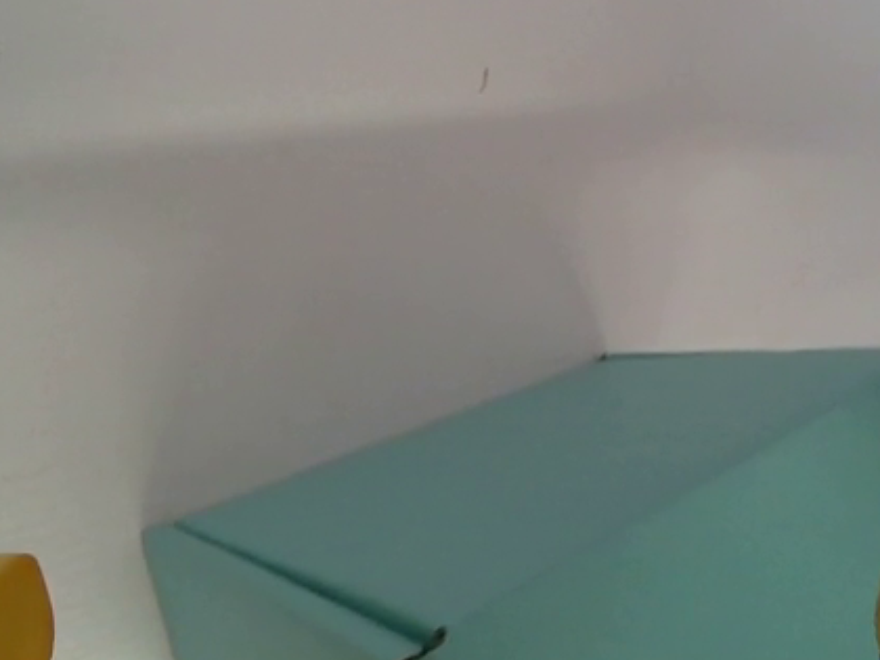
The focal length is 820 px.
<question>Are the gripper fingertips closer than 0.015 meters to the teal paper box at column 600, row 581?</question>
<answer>No</answer>
